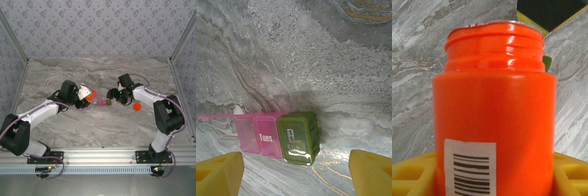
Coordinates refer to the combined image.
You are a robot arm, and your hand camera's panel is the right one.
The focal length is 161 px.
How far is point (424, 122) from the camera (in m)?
0.23
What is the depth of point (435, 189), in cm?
6.4
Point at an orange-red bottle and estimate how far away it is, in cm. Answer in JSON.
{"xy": [493, 106], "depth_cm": 5.2}
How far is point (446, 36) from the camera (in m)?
0.29
